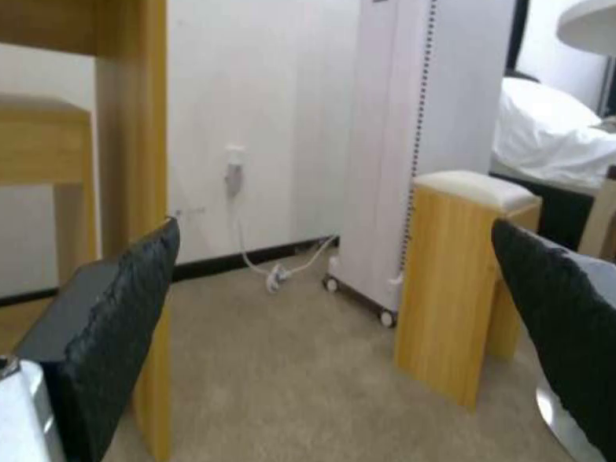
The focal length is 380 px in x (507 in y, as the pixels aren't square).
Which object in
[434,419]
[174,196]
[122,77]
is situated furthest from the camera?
[174,196]

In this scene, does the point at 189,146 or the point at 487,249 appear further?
the point at 189,146

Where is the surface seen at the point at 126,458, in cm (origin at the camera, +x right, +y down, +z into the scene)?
(-34.7, 32.6, 72.1)

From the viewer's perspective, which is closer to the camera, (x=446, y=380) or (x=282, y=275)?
(x=446, y=380)

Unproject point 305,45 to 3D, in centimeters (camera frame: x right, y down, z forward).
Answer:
(-1.0, -59.2, 163.2)

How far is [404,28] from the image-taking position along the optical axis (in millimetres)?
1136

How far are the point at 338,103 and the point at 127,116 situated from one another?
1.257 meters

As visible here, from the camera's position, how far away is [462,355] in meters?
0.976

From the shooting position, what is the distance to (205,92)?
140.2 centimetres

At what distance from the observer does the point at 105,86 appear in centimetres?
77.3

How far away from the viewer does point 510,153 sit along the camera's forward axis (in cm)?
205.9

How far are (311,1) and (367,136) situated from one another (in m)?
0.606

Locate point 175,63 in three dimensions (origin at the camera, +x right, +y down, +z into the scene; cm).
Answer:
(-45.6, -43.1, 131.1)

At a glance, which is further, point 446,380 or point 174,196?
point 174,196

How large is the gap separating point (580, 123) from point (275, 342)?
1.789 metres

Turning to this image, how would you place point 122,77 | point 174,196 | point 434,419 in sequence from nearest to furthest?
point 122,77, point 434,419, point 174,196

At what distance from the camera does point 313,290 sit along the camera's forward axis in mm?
1499

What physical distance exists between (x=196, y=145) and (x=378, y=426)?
0.974 meters

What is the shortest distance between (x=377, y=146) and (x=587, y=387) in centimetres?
121.8

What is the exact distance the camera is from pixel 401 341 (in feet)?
3.622

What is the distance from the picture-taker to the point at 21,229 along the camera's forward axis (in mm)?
1121

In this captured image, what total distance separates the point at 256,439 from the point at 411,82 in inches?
33.52

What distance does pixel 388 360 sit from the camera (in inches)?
44.69
